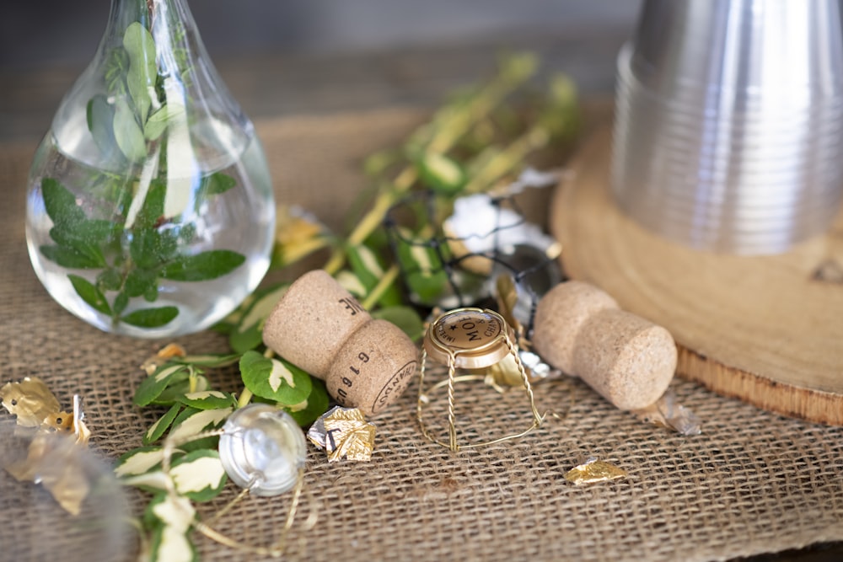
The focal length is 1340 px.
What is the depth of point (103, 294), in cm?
43.1
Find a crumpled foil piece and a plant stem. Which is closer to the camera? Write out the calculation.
Crumpled foil piece: at (343, 435), depth ≈ 41.4 cm
Plant stem: at (437, 143), depth ≈ 58.6 cm
Comparison: 41.4 < 58.6
Answer: crumpled foil piece
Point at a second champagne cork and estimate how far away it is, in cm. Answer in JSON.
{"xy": [604, 345], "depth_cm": 42.5}
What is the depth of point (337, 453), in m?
0.41
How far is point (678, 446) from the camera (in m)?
0.42
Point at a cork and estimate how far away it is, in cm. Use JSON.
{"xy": [340, 344], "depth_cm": 42.3}
